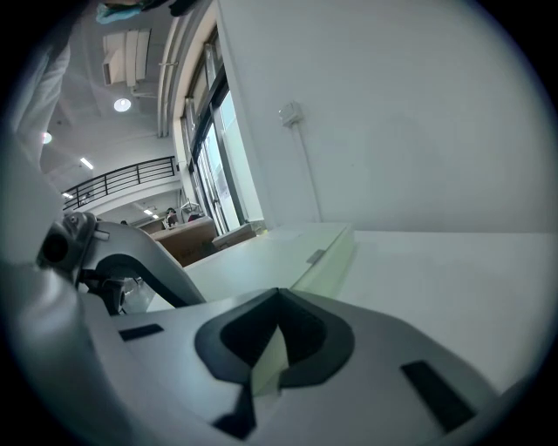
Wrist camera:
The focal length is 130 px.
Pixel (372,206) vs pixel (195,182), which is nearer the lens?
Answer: Pixel (372,206), by the look of it.
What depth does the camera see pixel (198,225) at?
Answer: About 2.6 feet.
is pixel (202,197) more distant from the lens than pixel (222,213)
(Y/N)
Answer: Y
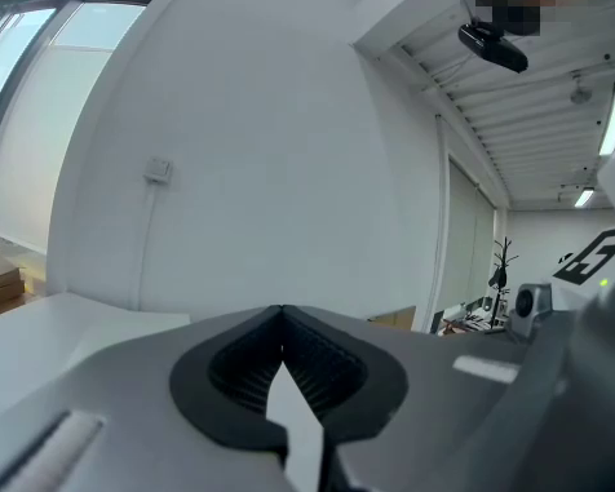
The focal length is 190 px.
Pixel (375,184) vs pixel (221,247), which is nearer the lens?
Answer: Pixel (221,247), by the look of it.
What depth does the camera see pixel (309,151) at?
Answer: About 2.6 feet.
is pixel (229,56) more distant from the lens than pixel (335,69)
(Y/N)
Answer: N
